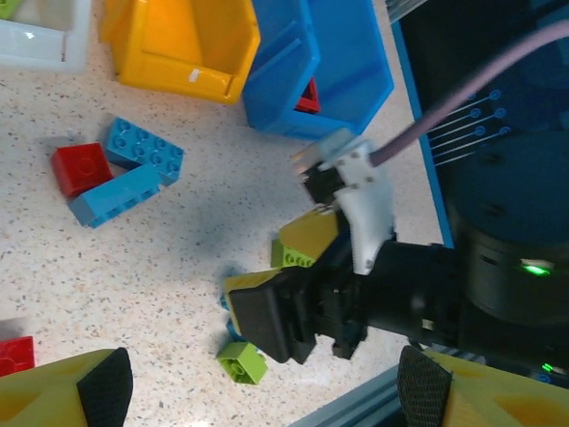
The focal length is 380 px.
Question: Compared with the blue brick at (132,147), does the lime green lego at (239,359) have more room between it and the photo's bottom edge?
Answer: No.

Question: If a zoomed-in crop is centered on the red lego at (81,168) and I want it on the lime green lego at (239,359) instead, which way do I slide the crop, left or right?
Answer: Right.

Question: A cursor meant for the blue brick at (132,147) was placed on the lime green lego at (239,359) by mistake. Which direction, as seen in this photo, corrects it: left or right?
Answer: Left.

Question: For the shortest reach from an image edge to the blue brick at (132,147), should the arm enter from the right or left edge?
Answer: Left.

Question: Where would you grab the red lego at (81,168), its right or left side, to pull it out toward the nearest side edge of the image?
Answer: Left.

